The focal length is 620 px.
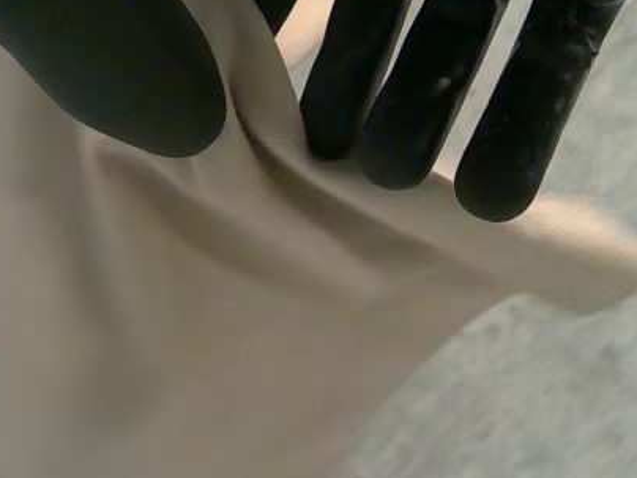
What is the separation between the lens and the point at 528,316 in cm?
61.2

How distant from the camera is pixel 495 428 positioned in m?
0.60

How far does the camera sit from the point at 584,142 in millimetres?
633

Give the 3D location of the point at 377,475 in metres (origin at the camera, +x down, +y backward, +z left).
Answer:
(0.233, -0.626, -0.058)

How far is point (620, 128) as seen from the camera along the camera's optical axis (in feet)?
2.05

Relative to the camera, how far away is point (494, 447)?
595 millimetres

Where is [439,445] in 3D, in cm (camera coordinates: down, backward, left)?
(19.9, -61.2, -11.6)

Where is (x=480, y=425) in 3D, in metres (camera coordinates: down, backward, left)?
(0.177, -0.604, -0.154)

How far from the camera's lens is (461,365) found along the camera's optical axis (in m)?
0.62

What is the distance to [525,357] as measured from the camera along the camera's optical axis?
0.60 meters

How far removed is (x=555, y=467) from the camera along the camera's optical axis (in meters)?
0.57

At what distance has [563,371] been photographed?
589mm
